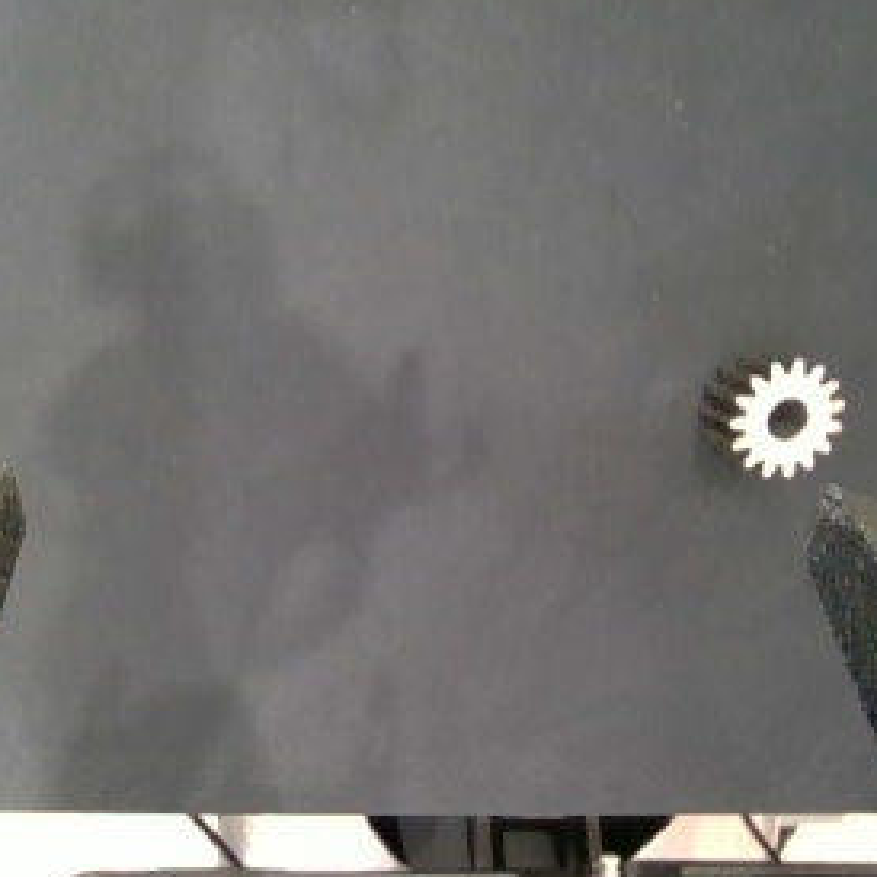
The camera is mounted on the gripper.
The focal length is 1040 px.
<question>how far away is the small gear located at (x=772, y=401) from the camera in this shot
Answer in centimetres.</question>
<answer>~35.7 cm</answer>
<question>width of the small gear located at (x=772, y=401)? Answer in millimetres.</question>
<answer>~45 mm</answer>
